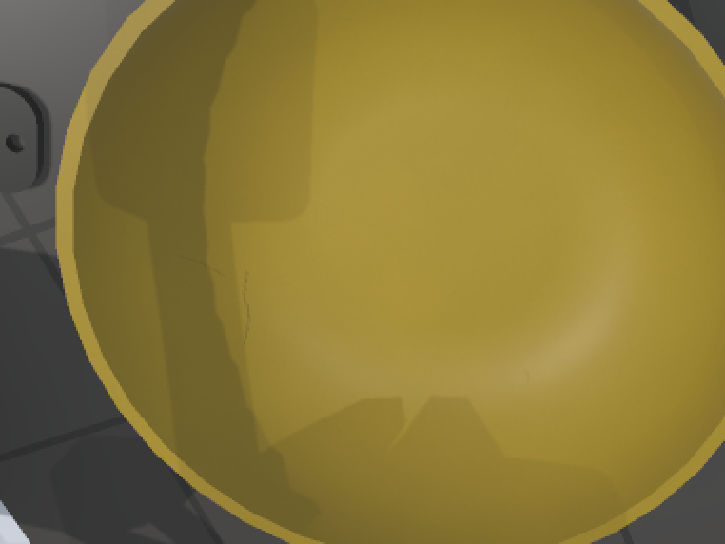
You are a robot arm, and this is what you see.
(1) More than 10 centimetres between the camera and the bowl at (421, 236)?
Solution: yes
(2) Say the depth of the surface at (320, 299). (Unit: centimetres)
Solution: 23.4 centimetres
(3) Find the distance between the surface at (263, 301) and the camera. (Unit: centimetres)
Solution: 23.2 centimetres
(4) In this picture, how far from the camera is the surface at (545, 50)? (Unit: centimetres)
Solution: 19.9 centimetres
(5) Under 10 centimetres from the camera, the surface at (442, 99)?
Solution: no
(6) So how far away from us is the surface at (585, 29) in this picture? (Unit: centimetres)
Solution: 19.0 centimetres
